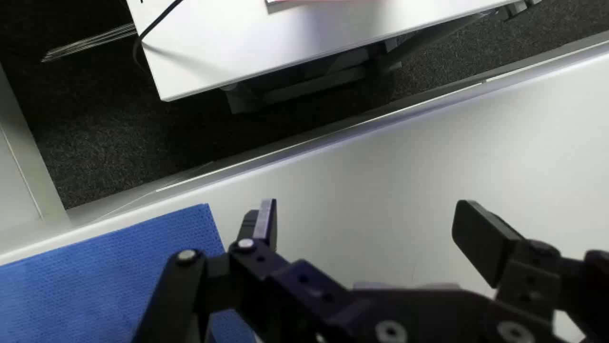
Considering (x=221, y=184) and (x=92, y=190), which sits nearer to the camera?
(x=221, y=184)

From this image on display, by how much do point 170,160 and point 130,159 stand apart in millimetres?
149

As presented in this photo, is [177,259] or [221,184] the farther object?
[221,184]

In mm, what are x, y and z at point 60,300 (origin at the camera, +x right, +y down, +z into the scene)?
(-238, 129, 325)

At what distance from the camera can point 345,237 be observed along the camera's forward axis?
1.070 feet

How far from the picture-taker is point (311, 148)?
320 mm

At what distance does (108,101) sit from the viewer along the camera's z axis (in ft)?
3.95

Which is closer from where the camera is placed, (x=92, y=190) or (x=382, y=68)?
(x=382, y=68)

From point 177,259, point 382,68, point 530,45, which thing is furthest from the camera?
point 530,45

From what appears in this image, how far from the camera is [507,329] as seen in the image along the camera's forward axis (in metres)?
0.07

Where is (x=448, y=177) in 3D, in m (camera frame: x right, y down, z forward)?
(0.147, 0.007, 0.321)

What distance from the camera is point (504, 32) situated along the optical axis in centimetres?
122.4

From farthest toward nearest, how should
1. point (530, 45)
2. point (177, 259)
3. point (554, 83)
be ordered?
point (530, 45) → point (554, 83) → point (177, 259)

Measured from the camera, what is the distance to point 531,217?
1.089 feet

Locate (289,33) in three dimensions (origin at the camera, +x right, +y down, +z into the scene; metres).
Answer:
(-0.013, -0.184, 0.436)

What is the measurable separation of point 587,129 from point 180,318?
0.40 m

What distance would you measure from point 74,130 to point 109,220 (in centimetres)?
113.3

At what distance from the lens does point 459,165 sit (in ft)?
1.05

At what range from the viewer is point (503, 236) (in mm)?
119

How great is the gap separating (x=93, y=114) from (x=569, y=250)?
1.39 m

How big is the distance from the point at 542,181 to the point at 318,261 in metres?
0.24

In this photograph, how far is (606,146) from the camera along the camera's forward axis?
1.064 ft

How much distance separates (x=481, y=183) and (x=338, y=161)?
14.5cm
